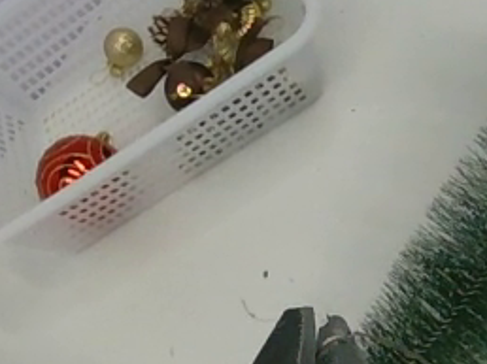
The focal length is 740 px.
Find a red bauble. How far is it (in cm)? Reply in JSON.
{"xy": [74, 155], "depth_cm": 61.6}
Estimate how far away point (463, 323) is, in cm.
47.6
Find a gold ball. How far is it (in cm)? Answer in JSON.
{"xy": [123, 46], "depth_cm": 71.4}
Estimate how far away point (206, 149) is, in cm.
61.5
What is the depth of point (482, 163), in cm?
52.3
